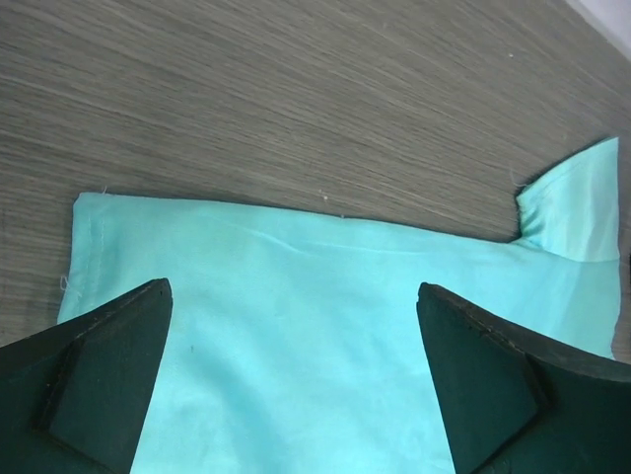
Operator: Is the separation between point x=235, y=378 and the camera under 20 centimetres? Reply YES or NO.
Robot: NO
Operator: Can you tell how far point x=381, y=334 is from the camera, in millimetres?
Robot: Around 315 millimetres.
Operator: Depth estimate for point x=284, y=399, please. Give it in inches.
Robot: That's 10.9 inches.
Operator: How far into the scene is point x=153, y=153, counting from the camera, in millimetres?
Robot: Point x=153, y=153 sits about 220 millimetres away.
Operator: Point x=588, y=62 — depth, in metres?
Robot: Approximately 0.416 metres.
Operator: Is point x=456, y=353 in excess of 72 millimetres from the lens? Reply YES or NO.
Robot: YES
